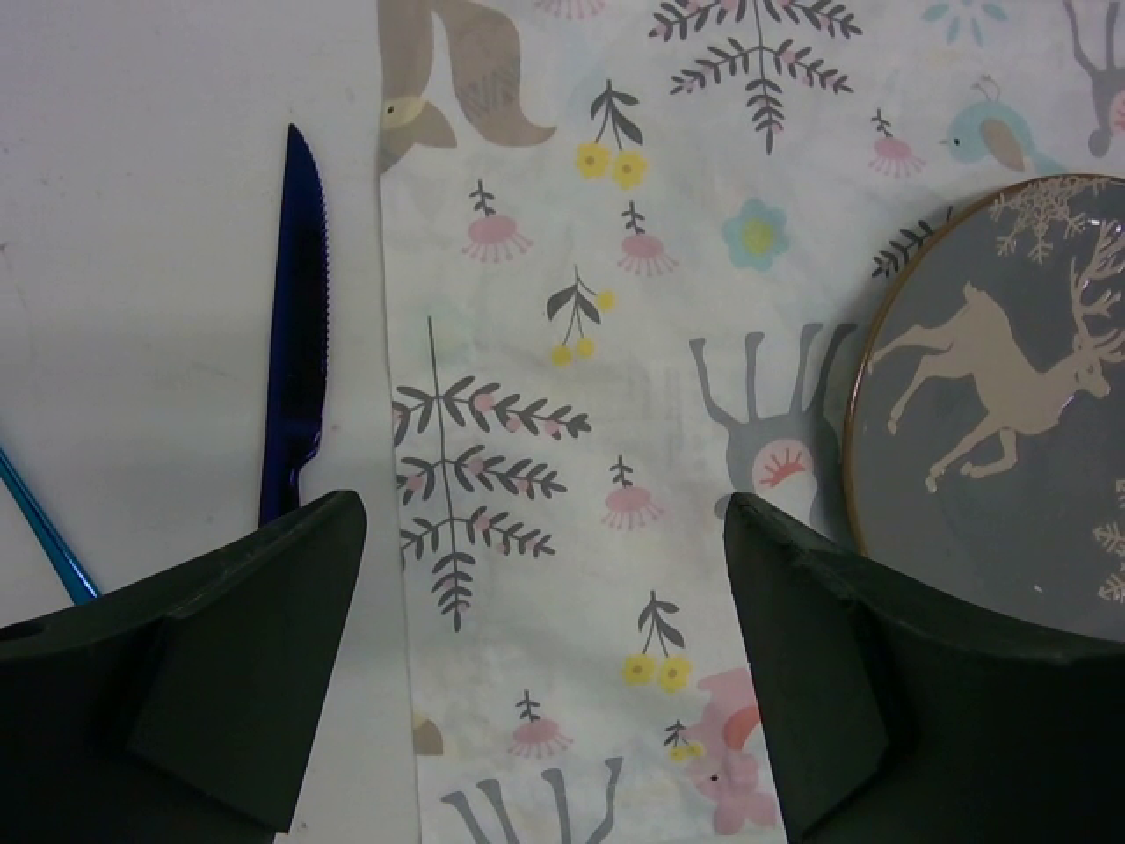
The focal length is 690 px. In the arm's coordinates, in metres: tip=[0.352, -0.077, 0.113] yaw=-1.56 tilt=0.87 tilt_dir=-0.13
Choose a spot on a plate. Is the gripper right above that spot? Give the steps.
Plate: pixel (987, 426)
Spot straight below the gripper: (504, 467)
Gap right in the image ≈ 0.201 m
Gap up in the image ≈ 0.014 m
Image right, in the arm's axes = (cos(yaw), sin(yaw)) = (cos(-1.56), sin(-1.56)) = (0.011, -1.000)
Image up, in the arm's axes = (-sin(yaw), cos(yaw)) = (1.000, 0.011)
Move = gap right × image right + gap up × image up = 0.201 × (0.011, -1.000) + 0.014 × (1.000, 0.011) = (0.016, -0.201) m
New position = tip + move = (0.352, -0.077) + (0.016, -0.201) = (0.368, -0.278) m
Length of the move = √(0.016² + (-0.201)²) = 0.202 m
Lined up (within 0.02 m)? 0.202 ≥ 0.02, so no
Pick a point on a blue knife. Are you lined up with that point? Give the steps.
Blue knife: pixel (299, 334)
Spot straight below the gripper: (504, 467)
Gap right in the image ≈ -0.073 m
Gap up in the image ≈ 0.049 m
Image right, in the arm's axes = (cos(yaw), sin(yaw)) = (cos(-1.56), sin(-1.56)) = (0.011, -1.000)
Image up, in the arm's axes = (-sin(yaw), cos(yaw)) = (1.000, 0.011)
Move = gap right × image right + gap up × image up = -0.073 × (0.011, -1.000) + 0.049 × (1.000, 0.011) = (0.048, 0.074) m
New position = tip + move = (0.352, -0.077) + (0.048, 0.074) = (0.400, -0.003) m
Length of the move = √(0.048² + 0.074²) = 0.088 m
Lined up (within 0.02 m)? 0.088 ≥ 0.02, so no
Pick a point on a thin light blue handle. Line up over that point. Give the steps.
Thin light blue handle: pixel (76, 579)
Spot straight below the gripper: (504, 467)
Gap right in the image ≈ -0.151 m
Gap up in the image ≈ -0.037 m
Image right, in the arm's axes = (cos(yaw), sin(yaw)) = (cos(-1.56), sin(-1.56)) = (0.011, -1.000)
Image up, in the arm's axes = (-sin(yaw), cos(yaw)) = (1.000, 0.011)
Move = gap right × image right + gap up × image up = -0.151 × (0.011, -1.000) + (-0.037) × (1.000, 0.011) = (-0.039, 0.151) m
New position = tip + move = (0.352, -0.077) + (-0.039, 0.151) = (0.313, 0.074) m
Length of the move = √((-0.039)² + 0.151²) = 0.156 m
Lined up before the move (within 0.02 m)? 0.156 ≥ 0.02, so no
